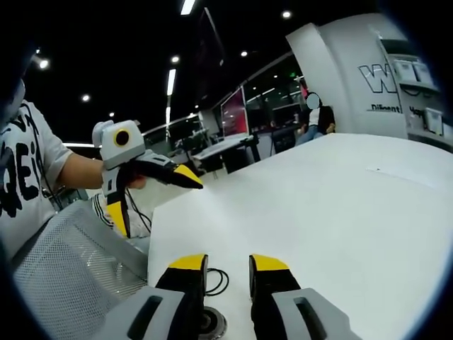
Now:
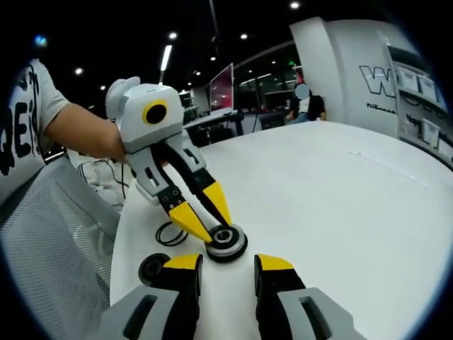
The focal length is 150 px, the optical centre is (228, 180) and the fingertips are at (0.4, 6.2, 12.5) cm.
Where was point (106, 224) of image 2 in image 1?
[130, 262]
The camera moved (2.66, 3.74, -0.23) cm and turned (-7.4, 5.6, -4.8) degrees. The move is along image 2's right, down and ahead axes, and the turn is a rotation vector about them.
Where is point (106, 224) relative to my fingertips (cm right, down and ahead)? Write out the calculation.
In image 1: (130, 262)
Lens distortion: too large to triangulate
Depth by eye ≈ 20.5 cm
Right of the camera ≈ -23.0 cm
Down from the camera ≈ 8.3 cm
Offset = (right, down, depth) - fingertips = (-23.0, 8.3, 20.5) - (0.4, 6.2, 12.5) = (-23.4, 2.1, 8.0) cm
Between the fingers? no
